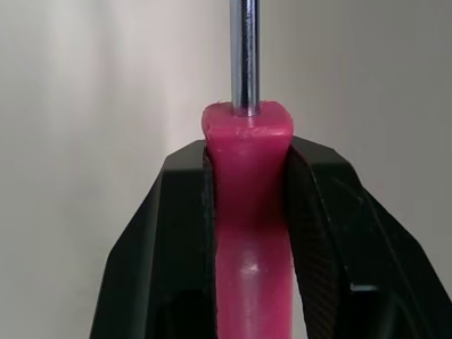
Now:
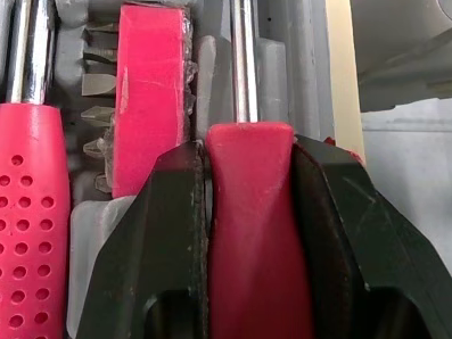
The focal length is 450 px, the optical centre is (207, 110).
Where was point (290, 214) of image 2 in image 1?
on the gripper
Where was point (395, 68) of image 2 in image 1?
out of view
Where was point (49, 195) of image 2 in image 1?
out of view
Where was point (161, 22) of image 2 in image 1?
out of view
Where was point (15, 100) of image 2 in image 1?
out of view
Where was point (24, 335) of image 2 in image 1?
out of view
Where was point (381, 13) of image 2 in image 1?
out of view
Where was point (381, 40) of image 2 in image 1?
out of view
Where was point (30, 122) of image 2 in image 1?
out of view
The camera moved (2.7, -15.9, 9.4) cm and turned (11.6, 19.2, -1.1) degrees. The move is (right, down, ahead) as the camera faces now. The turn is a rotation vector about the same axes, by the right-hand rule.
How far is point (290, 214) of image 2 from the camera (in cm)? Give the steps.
Same point in image 1: it moves with the camera, so can't triangulate
Depth by eye ~ 8.4 cm
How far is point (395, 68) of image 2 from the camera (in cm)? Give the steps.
Same point in image 1: out of view, so can't triangulate
Depth by eye ~ 24.6 cm
